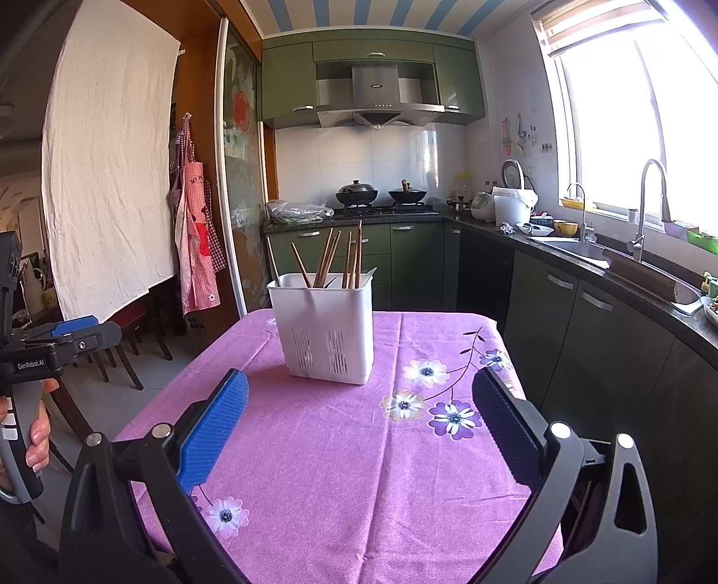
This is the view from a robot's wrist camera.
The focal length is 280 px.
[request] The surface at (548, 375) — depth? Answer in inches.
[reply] around 32.9 in
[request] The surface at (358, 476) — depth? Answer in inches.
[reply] around 10.2 in
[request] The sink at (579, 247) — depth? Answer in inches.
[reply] around 37.5 in
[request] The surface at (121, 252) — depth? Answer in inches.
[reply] around 32.0 in
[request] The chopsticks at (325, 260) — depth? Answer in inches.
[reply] around 16.0 in
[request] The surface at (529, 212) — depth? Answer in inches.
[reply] around 48.2 in
